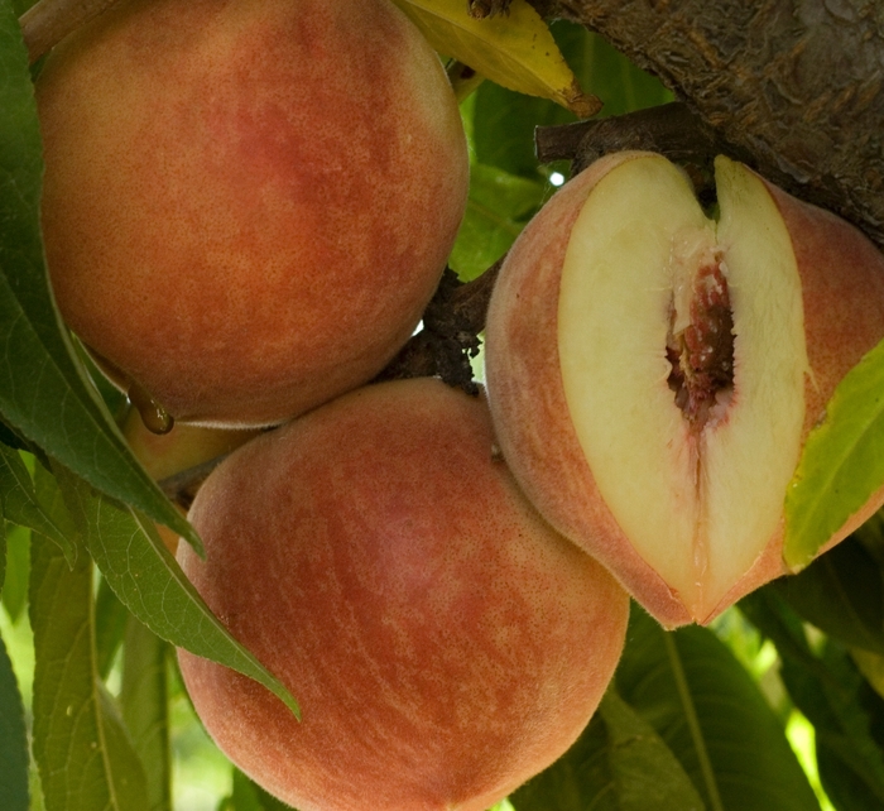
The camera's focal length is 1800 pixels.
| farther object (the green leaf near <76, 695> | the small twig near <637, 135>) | The green leaf. |
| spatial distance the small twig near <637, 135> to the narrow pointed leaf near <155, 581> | 104 mm. |
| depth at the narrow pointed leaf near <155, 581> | 275 mm. |
